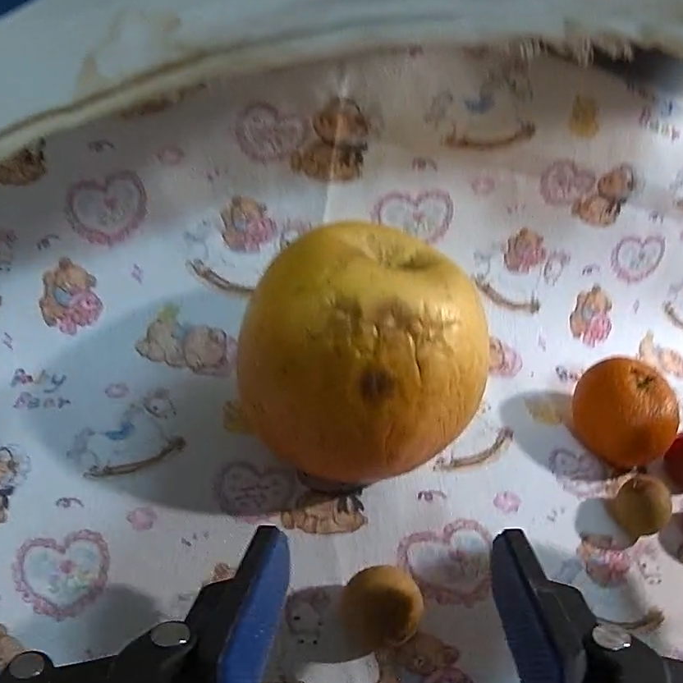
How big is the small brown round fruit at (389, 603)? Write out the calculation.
Real size ~ 2.4 cm
Edge pixels: (340, 620), (421, 593)
Apparent size = sqrt((421 - 340)**2 + (620 - 593)**2) = 85 px
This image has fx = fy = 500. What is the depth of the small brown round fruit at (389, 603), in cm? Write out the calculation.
Distance = focal length * real size / apparent size = 500 * 2.4 / 85 = 14.1 cm
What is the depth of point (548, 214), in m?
0.219
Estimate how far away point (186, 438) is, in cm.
18.2
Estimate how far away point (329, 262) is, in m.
0.141
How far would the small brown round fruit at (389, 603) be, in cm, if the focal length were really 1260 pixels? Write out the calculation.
Distance = focal length * real size / apparent size = 1260 * 2.4 / 85 = 35.6 cm
